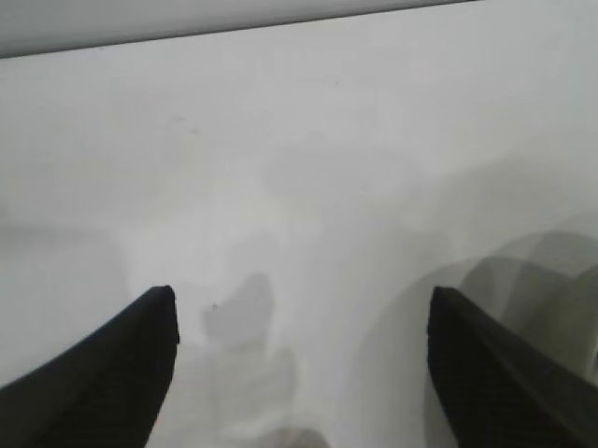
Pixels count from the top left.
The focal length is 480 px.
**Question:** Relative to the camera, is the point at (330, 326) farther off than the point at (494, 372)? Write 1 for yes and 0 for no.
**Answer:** 1

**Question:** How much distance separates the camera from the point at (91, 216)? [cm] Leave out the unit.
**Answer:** 23.3

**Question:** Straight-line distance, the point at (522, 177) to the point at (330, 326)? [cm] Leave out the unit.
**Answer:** 17.6

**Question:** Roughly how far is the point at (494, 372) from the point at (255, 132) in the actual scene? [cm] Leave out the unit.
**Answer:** 20.9

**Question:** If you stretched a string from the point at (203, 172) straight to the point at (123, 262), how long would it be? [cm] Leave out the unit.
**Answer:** 6.1

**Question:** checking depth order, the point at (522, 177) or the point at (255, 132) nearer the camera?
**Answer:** point at (255, 132)

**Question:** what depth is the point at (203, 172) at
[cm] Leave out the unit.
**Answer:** 25.7

